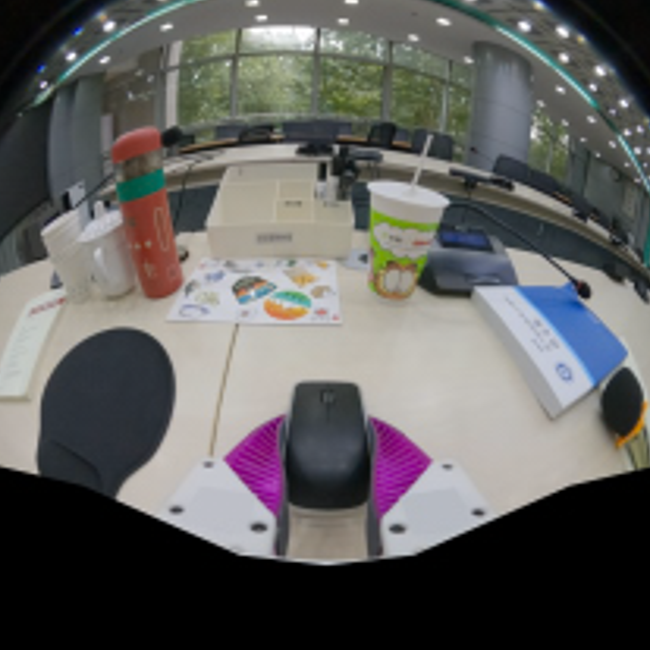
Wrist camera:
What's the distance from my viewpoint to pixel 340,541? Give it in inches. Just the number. 5.6
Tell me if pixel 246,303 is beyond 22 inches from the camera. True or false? False.
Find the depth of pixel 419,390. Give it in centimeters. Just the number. 24.1
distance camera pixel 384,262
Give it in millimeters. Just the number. 294
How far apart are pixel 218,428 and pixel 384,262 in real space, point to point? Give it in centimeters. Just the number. 23.6
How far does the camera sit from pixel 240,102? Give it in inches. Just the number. 132.6
